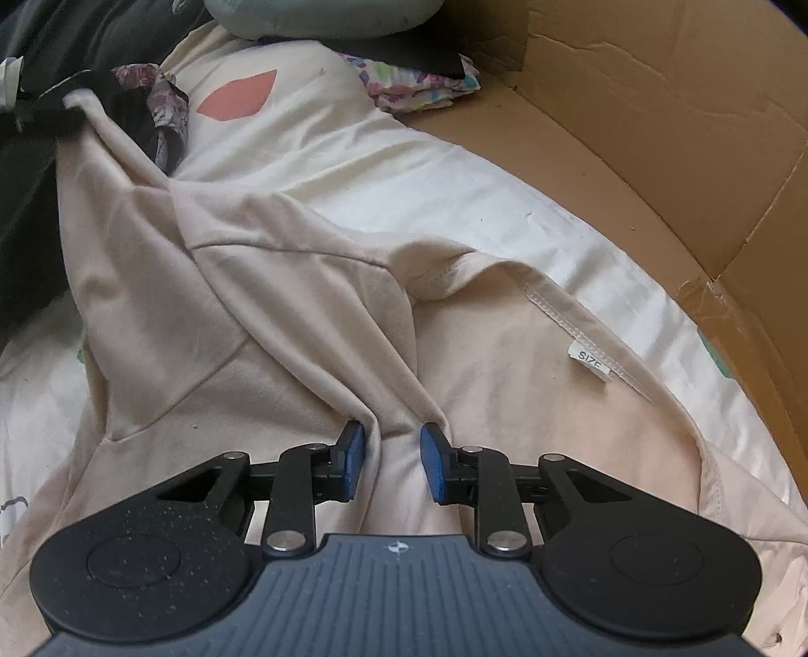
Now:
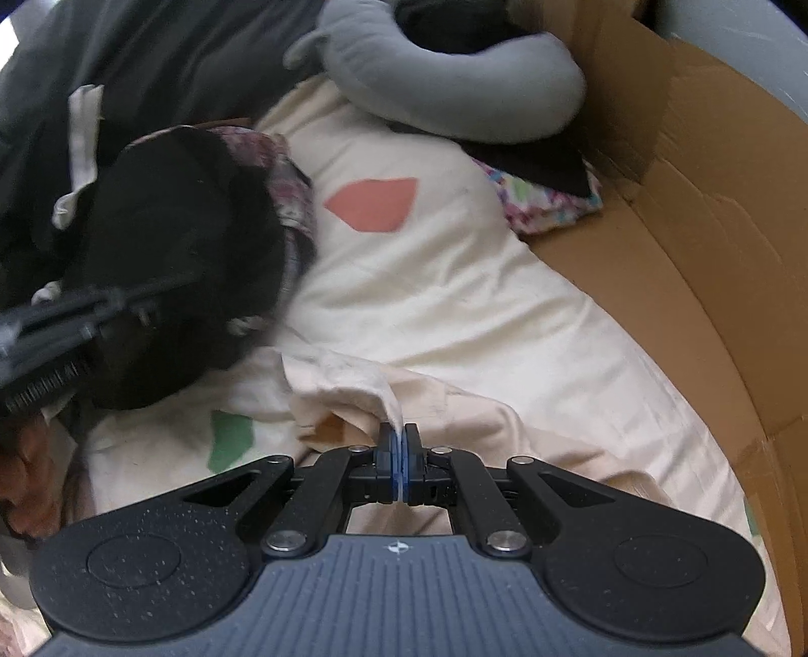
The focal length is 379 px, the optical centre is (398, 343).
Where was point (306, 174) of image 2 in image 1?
[184, 92]
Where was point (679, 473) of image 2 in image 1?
[592, 289]
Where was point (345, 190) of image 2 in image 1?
[214, 94]
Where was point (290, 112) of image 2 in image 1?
[181, 58]
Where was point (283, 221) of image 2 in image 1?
[156, 124]
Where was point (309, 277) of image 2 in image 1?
[179, 168]
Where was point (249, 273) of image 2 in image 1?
hidden
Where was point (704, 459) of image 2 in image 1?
[626, 279]
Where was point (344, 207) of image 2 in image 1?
[211, 107]
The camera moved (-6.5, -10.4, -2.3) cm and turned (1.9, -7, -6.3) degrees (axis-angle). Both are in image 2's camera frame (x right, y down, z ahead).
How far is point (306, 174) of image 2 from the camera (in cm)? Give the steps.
Match in image 1: (184, 92)
Lens distortion: too large to triangulate
Estimated depth: about 33.0 cm
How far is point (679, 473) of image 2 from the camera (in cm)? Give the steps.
Match in image 1: (592, 289)
Lens distortion: too large to triangulate
Estimated depth: about 20.2 cm
